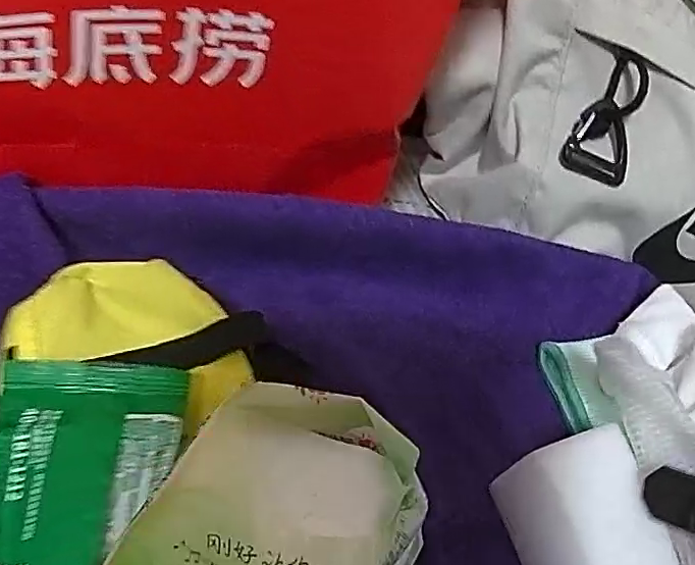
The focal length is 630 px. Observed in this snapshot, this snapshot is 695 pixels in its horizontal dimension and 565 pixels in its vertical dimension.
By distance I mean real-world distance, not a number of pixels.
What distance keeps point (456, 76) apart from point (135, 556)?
247mm

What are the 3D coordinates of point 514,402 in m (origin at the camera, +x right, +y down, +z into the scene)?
(0.069, 0.045, 0.247)

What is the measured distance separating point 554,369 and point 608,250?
7.5cm

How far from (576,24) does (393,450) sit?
22.9 cm

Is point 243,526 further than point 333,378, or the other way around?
point 333,378

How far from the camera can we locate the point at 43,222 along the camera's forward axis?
189 mm

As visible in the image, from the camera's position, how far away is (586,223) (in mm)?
287

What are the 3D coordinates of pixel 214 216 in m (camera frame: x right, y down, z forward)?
(-0.046, -0.024, 0.219)

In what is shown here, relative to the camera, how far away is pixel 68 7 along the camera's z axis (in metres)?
0.160

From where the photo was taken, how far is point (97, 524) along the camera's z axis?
13.2 centimetres

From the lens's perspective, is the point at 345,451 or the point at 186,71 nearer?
the point at 345,451

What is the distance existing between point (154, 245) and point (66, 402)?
77 mm

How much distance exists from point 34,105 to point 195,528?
0.148 metres

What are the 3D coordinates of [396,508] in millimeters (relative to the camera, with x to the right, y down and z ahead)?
(11, 44, 119)

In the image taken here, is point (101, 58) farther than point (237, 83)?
No

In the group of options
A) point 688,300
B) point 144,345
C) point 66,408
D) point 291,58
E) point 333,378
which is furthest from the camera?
point 688,300

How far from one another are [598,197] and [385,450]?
203mm

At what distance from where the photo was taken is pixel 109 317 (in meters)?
0.174

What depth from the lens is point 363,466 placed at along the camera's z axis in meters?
0.121

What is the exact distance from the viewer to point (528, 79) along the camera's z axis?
27.3 cm

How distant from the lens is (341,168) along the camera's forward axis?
24.4 cm

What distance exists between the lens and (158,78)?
18.9 cm

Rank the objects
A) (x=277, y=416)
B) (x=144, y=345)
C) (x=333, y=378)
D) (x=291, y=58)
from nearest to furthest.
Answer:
1. (x=277, y=416)
2. (x=144, y=345)
3. (x=291, y=58)
4. (x=333, y=378)
